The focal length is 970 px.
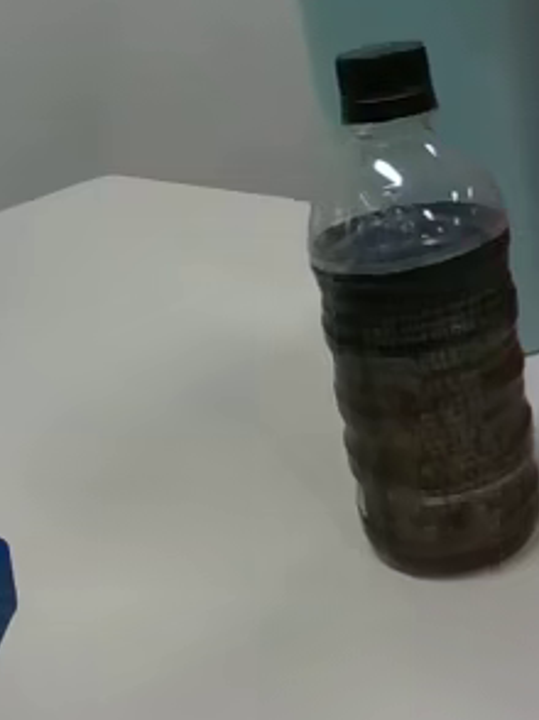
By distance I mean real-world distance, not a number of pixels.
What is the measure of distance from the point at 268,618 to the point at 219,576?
0.035 m

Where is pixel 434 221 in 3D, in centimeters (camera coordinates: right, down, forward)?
(5.1, -4.3, 29.4)

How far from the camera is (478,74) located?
421 millimetres

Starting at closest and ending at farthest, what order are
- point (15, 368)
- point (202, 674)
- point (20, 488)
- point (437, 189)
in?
point (437, 189) → point (202, 674) → point (20, 488) → point (15, 368)

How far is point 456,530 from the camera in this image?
0.332 m

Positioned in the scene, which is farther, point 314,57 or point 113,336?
point 113,336

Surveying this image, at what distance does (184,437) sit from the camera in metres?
0.481

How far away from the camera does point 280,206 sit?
32.40 inches

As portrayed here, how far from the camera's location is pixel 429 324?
0.300 meters

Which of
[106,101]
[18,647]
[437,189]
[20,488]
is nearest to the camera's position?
[437,189]

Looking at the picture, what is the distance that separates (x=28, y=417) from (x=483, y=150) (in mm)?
283

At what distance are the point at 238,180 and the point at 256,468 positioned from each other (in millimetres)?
1444

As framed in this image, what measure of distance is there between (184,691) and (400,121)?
0.644ft

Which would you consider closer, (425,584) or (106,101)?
(425,584)

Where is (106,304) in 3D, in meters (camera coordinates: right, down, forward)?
(-0.111, -0.039, 0.677)

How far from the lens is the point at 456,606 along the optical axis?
0.330 m

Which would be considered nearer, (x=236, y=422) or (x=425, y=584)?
(x=425, y=584)

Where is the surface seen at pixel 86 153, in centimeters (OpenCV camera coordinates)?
(-30.5, -35.0, 162.9)

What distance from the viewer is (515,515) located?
33.7 centimetres

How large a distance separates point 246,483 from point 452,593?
0.123 meters

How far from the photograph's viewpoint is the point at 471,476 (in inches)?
12.75

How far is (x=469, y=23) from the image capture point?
1.348 feet

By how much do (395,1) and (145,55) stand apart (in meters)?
1.314
